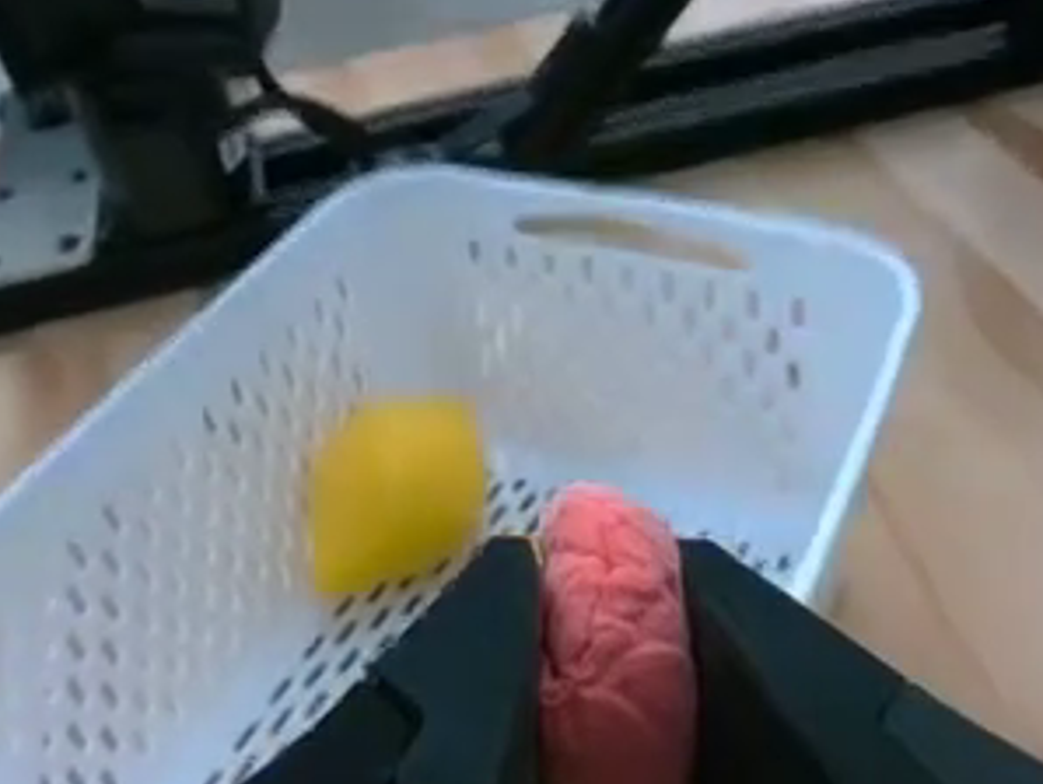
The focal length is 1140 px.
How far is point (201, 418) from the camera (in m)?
0.261
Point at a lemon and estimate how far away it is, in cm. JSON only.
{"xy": [400, 474], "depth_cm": 28.2}
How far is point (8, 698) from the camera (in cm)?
22.2
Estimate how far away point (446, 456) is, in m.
0.286
